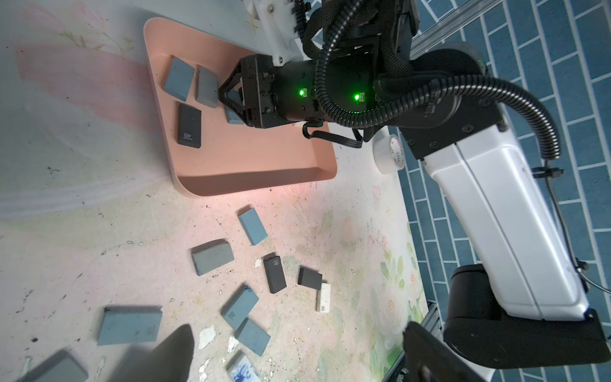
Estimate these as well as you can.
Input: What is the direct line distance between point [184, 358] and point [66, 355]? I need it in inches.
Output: 7 inches.
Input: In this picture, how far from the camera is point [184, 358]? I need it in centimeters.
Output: 8 centimeters.
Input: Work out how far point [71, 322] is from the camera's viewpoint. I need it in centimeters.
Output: 18 centimeters.
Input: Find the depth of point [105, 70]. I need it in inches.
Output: 9 inches.
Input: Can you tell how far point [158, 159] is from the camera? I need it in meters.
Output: 0.24 meters.
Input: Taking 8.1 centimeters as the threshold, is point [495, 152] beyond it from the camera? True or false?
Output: True.
